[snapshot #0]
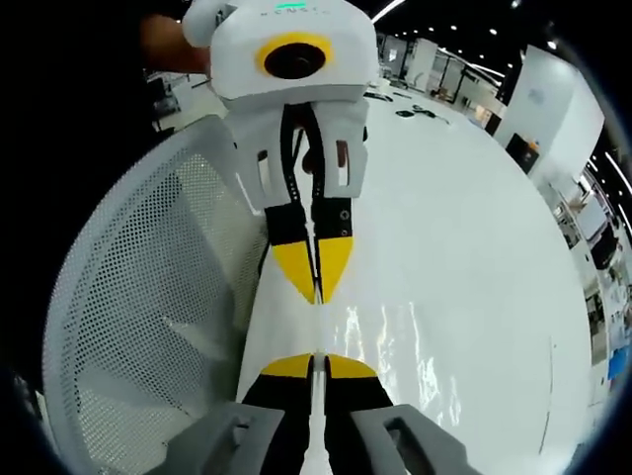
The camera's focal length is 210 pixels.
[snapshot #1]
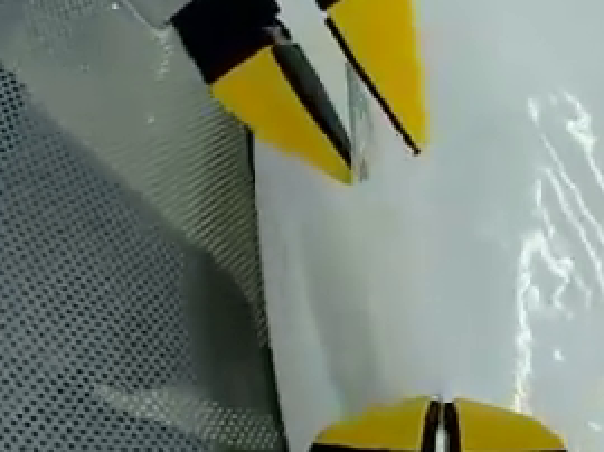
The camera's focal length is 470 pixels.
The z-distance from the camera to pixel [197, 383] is 197 mm.
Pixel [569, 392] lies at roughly 154 mm from the camera.
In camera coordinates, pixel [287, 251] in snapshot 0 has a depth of 131 mm.
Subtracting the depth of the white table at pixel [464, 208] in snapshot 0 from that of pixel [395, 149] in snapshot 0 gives 80 mm.
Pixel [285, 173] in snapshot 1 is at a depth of 234 mm.
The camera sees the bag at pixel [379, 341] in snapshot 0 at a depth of 208 mm.
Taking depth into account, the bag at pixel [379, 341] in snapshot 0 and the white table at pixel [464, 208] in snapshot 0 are 345 mm apart.
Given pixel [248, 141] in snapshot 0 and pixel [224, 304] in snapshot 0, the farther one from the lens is pixel [224, 304] in snapshot 0.
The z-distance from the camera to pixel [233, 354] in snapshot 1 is 215 mm.
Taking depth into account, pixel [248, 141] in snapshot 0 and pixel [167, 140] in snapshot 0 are 125 mm apart.
